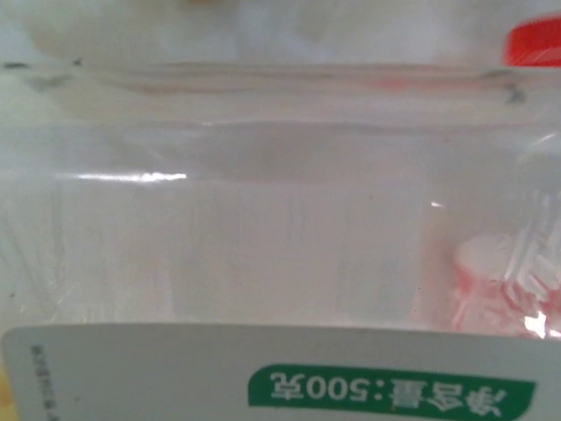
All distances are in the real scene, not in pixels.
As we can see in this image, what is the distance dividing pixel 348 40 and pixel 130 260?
12.4 cm

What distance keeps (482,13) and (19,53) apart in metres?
0.179

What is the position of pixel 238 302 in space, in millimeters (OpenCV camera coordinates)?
(-18, 39, 166)

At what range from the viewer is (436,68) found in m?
0.157

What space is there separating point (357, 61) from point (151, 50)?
0.259 ft

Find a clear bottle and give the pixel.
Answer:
(294, 221)

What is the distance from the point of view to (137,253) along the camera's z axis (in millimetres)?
163

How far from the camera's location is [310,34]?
0.153 metres

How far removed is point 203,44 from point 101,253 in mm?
92

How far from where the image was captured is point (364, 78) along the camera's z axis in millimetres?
156

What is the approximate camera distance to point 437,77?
156 mm

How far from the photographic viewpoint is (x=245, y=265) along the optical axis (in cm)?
16.5

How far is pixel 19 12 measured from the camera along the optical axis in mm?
143

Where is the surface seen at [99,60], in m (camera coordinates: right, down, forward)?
(-0.067, -0.056, 0.148)

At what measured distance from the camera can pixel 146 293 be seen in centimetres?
16.5
